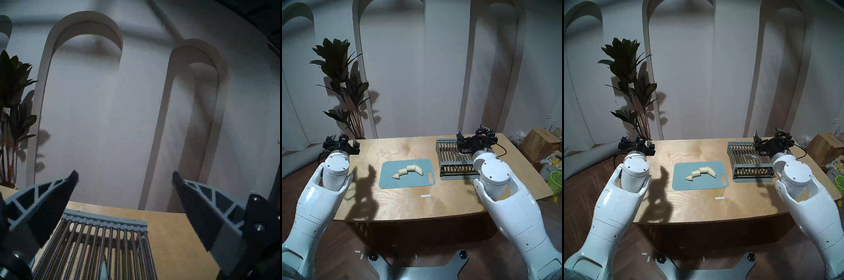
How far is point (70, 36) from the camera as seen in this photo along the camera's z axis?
4.420ft

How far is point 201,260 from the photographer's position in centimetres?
33.6

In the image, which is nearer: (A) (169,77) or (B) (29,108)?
(B) (29,108)

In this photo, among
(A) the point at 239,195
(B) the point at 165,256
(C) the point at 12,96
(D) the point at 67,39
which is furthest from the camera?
(A) the point at 239,195

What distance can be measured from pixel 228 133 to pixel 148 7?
1.749 m

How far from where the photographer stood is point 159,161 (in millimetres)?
1747

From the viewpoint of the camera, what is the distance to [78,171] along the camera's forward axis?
155.3 centimetres

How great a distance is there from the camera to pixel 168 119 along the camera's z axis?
5.595 ft

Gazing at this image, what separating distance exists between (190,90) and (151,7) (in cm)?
106.3

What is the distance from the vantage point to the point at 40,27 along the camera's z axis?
109.6 cm

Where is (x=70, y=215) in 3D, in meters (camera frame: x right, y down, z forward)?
(-0.166, 0.182, 0.297)

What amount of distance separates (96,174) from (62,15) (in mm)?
1829

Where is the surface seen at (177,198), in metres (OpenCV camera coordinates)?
(0.515, 0.796, 1.861)

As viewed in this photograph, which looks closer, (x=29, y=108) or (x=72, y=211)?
(x=72, y=211)

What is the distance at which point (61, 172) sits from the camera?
151.9 centimetres

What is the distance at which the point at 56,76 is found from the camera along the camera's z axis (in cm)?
137.8

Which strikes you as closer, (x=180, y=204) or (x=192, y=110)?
(x=192, y=110)

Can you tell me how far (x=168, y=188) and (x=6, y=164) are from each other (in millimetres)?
1940

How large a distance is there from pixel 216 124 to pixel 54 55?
2110 mm

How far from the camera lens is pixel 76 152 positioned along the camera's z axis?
5.002ft

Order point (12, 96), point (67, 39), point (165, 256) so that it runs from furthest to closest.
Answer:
point (67, 39), point (12, 96), point (165, 256)

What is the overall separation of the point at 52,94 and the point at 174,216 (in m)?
1.634

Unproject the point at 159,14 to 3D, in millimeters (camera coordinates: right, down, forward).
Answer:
(243, -1403, 1343)
